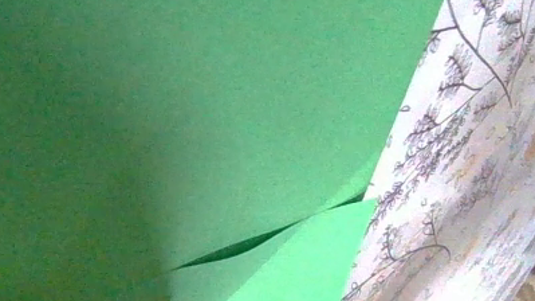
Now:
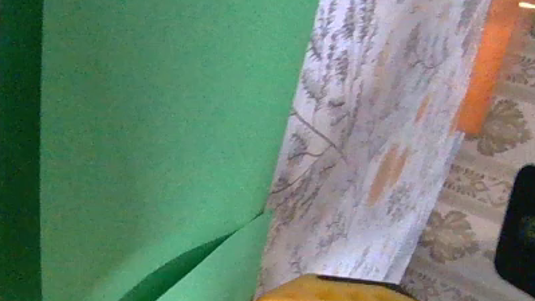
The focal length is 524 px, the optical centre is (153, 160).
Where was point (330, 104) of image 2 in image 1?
[503, 19]
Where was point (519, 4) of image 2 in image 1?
out of view
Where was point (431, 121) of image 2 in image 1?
out of view
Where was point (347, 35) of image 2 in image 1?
out of view
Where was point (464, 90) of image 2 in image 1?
out of view
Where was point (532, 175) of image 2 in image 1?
out of view
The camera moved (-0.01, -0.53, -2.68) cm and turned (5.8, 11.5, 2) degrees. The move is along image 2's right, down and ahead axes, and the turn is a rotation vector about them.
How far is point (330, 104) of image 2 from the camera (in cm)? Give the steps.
Match in image 1: (503, 19)
Lens distortion: too large to triangulate
Depth by eye ≈ 17.9 cm
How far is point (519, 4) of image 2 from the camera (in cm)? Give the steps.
Match in image 1: out of view, so can't triangulate
Depth by eye ≈ 36.1 cm
